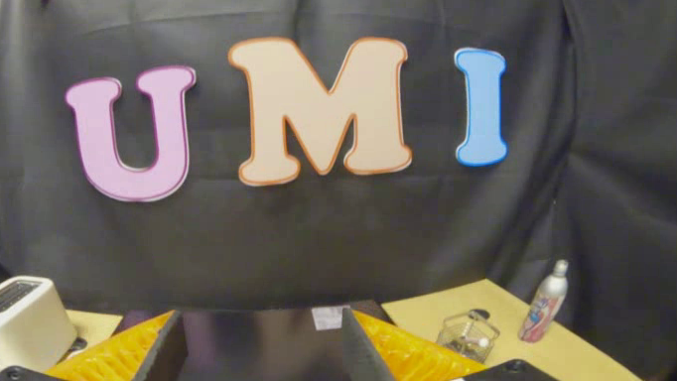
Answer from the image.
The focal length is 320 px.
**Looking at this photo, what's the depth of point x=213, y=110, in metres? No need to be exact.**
0.55 metres

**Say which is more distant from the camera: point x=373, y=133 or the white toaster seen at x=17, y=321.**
point x=373, y=133

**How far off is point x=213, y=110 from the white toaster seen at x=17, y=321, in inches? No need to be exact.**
22 inches

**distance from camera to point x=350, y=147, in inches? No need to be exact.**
25 inches

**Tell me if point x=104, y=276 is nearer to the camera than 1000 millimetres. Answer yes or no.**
yes

